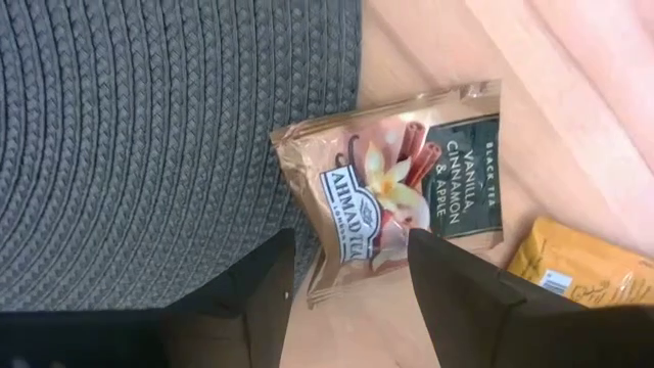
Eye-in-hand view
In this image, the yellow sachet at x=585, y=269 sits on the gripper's right.
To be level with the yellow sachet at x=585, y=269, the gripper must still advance 0.014m.
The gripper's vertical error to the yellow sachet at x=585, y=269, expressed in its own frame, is 0.021m down.
